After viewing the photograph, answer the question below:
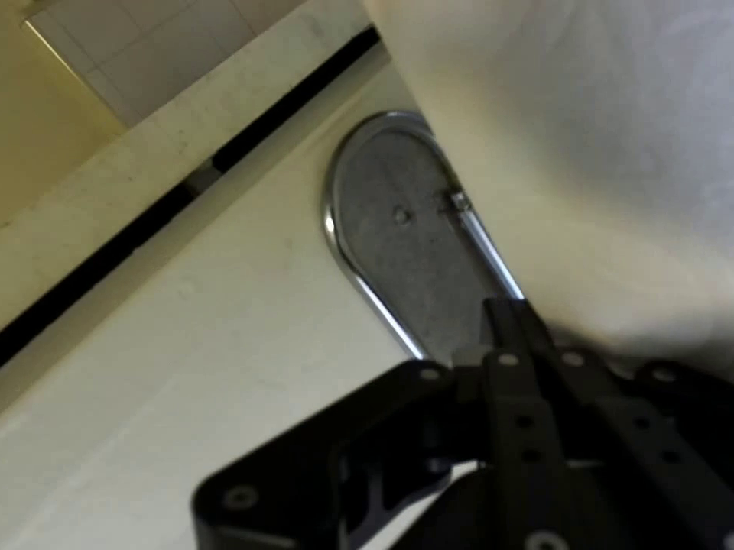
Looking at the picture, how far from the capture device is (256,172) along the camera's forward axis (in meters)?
0.17

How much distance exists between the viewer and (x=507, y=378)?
0.12 meters

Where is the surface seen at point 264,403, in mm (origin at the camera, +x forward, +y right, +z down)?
(157, -28, 36)

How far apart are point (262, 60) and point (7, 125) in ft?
2.85

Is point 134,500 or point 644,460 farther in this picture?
point 134,500

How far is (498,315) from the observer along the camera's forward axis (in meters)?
0.15

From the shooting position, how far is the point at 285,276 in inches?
6.29

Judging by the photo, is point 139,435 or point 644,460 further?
point 139,435

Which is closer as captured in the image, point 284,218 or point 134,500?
point 134,500

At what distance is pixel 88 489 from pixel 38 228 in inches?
3.08

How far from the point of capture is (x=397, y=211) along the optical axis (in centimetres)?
18.0

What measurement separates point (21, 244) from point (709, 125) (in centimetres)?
17.2

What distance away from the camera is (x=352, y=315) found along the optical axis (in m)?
0.17

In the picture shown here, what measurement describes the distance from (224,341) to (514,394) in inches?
3.10

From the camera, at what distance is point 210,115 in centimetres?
19.6

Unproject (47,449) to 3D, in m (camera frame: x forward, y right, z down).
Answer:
(0.127, -0.070, 0.038)

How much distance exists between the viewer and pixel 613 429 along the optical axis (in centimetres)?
9.3

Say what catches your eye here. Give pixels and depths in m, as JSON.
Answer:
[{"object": "metal mounting plate", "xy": [387, 244], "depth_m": 0.178}]
